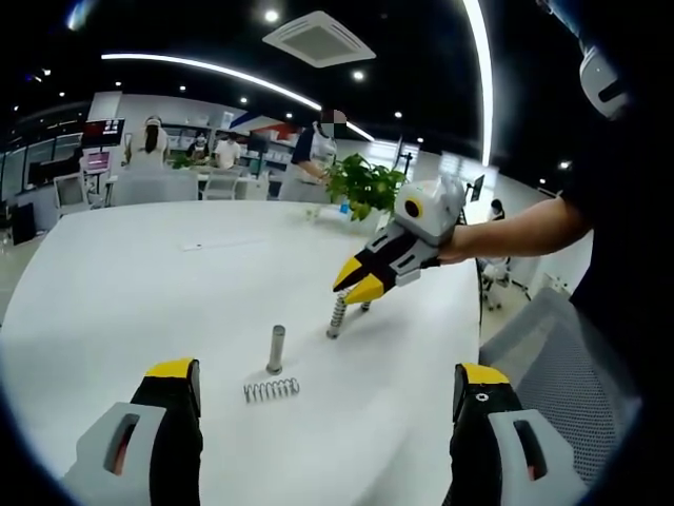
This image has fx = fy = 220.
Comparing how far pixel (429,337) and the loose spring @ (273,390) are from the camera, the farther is pixel (429,337).
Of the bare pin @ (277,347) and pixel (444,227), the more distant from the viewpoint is pixel (444,227).
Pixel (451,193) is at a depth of 22.0 centimeters.
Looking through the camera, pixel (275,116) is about 456.1 centimeters away.
